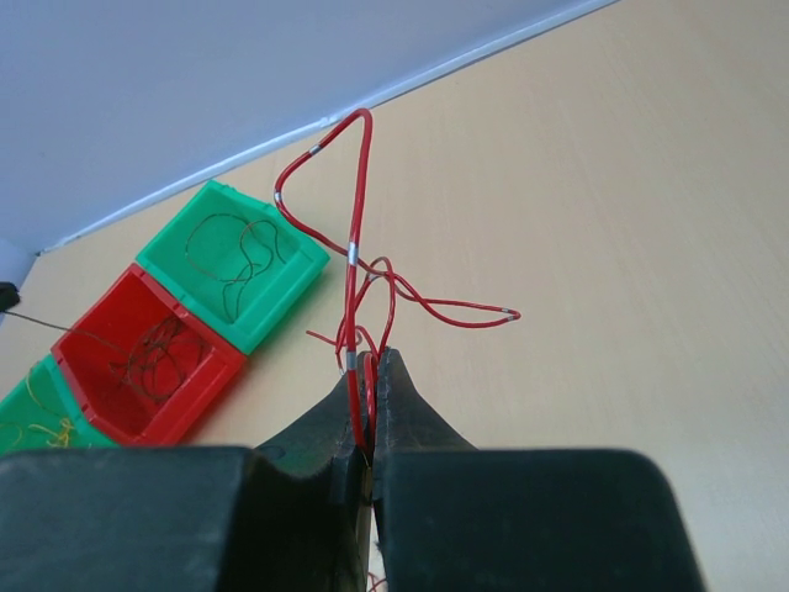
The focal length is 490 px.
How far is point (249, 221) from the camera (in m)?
0.537
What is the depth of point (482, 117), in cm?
51.9
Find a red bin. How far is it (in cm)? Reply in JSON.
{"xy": [143, 366], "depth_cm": 51.9}
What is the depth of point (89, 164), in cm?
72.8
